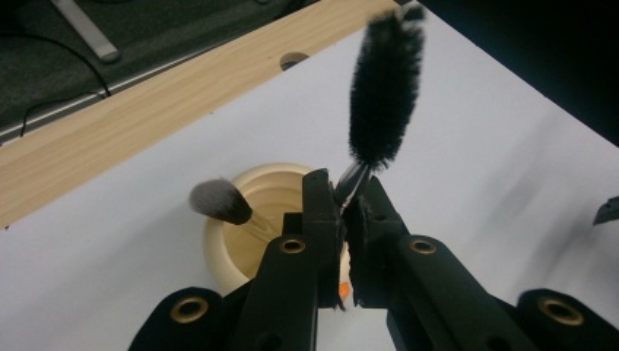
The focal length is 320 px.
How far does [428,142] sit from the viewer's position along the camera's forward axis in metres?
0.376

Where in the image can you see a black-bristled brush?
(384, 91)

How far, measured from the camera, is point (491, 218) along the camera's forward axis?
342mm

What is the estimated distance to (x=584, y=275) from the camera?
1.077ft

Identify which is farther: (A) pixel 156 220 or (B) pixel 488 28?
(B) pixel 488 28

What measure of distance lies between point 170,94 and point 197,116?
45mm

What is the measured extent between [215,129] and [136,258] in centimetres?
14.5

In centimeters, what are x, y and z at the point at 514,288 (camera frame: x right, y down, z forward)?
(20.3, 11.2, 30.8)

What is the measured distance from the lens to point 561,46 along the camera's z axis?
50.3 centimetres

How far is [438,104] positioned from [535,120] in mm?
141

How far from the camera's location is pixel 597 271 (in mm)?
334

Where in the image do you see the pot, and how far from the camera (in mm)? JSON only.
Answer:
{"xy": [235, 253], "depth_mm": 190}

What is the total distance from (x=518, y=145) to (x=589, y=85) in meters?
0.221

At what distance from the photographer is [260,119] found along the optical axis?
0.350 meters

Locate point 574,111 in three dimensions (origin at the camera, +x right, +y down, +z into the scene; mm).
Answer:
(421, -100, 496)

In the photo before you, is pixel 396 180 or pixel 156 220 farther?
pixel 396 180

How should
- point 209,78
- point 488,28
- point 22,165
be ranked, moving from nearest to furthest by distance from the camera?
1. point 22,165
2. point 209,78
3. point 488,28

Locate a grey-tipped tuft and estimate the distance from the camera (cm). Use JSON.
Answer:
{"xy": [219, 201], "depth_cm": 17.2}

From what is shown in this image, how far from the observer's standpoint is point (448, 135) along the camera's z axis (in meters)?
0.387

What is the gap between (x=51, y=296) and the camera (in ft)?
0.790
